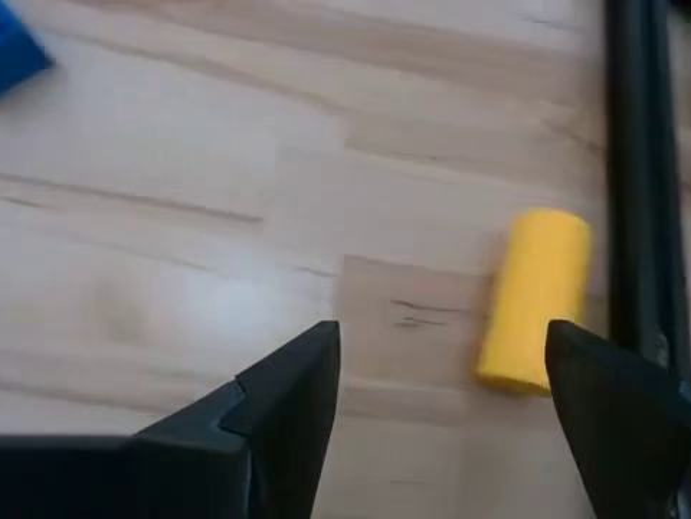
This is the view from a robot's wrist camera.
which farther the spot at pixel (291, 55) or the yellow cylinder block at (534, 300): spot at pixel (291, 55)
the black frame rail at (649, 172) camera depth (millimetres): 177
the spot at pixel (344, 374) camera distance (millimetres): 165
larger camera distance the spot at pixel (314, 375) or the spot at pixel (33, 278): spot at pixel (33, 278)
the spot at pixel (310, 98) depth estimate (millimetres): 197
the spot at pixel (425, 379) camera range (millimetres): 165
